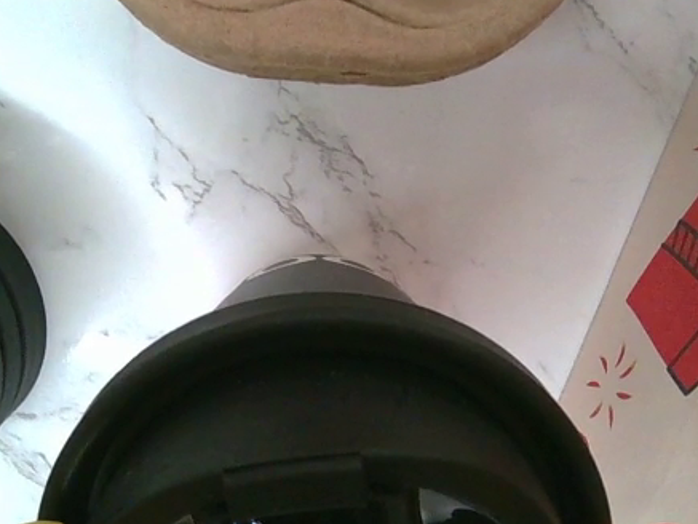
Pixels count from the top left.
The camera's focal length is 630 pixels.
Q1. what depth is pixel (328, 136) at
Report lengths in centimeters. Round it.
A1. 19 cm

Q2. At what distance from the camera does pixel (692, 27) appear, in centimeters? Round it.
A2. 19 cm

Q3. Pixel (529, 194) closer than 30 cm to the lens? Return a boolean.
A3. true

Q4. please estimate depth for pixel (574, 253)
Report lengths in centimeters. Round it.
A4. 20 cm

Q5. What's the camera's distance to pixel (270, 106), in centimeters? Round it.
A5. 18 cm

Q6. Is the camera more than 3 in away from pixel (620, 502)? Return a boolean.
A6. true

